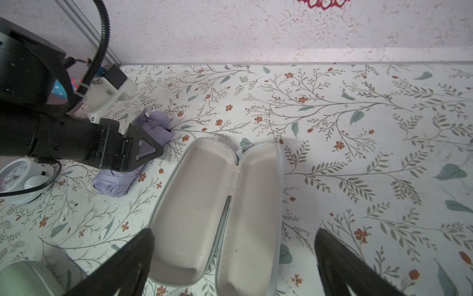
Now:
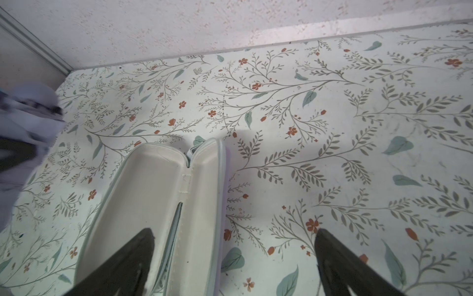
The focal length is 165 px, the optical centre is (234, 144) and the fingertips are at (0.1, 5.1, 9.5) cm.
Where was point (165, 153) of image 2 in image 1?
[216, 149]
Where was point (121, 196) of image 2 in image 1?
[180, 181]
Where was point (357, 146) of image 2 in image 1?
[407, 167]
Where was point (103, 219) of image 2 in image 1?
[164, 202]
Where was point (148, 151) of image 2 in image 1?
[202, 145]
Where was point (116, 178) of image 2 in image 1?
[177, 167]
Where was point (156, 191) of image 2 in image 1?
[206, 182]
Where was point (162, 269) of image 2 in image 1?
[212, 254]
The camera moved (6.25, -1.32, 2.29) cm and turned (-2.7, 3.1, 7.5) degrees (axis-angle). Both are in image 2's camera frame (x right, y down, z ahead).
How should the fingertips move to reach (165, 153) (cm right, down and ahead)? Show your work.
Match in image 1: (216, 149)
Lens distortion: small
Corrected for the turn = (216, 149) rotated by (2.7, -3.1, -7.5) degrees = (207, 144)
Parallax in x = 207 - 165 = 42 px
Pixels from centre = 207 - 234 = -27 px
Depth = (focal length * move right - pixels from centre * move ahead) / parallax = (165 * 6.25 - (-27) * 2.29) / 42 = (1031.25 - (-61.83)) / 42 = 1093.08 / 42 = 26.0 cm
Right of the camera = (x - centre x) * depth / focal length = (165 - 234) * 26.0 / 165 = -10.9 cm
Down from the camera = (y - centre y) * depth / focal length = (153 - 144) * 26.0 / 165 = 1.4 cm
From the fingertips = (right, down, depth) - fingertips = (-10.9, 1.4, 26.0) - (0.1, 5.1, 9.5) = (-11.0, -3.7, 16.5) cm
Is that point where the fingertips would close? no
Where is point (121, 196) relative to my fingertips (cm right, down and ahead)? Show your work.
Match in image 1: (180, 181)
Lens distortion: small
Corrected for the turn = (180, 181) rotated by (2.7, -3.1, -7.5) degrees = (175, 181)
Parallax in x = 175 - 121 = 54 px
Pixels from centre = 175 - 234 = -59 px
Depth = (focal length * move right - pixels from centre * move ahead) / parallax = (165 * 6.25 - (-59) * 2.29) / 54 = (1031.25 - (-135.11)) / 54 = 1166.36 / 54 = 21.6 cm
Right of the camera ≈ -14.8 cm
Down from the camera ≈ 6.3 cm
From the fingertips = (right, down, depth) - fingertips = (-14.8, 6.3, 21.6) - (0.1, 5.1, 9.5) = (-14.9, 1.2, 12.1) cm
Is that point where the fingertips would close? no
